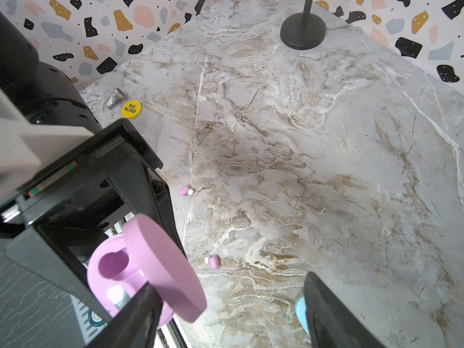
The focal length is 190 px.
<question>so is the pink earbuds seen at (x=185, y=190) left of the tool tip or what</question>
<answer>Yes</answer>
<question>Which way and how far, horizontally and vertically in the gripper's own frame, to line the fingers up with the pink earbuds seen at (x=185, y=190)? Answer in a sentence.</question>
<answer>The sideways and vertical offset from the gripper's axis to the pink earbuds seen at (x=185, y=190) is 101 mm to the left and 115 mm down.</answer>
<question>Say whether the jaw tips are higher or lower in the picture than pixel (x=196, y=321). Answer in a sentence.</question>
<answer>The jaw tips are higher in the picture.</answer>
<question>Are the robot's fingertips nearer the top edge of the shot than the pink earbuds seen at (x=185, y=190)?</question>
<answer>No.</answer>
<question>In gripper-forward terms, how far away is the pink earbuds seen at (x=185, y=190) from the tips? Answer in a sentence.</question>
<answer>Counting only the direction the gripper points, the pink earbuds seen at (x=185, y=190) are ahead of the jaw tips by 270 mm.</answer>
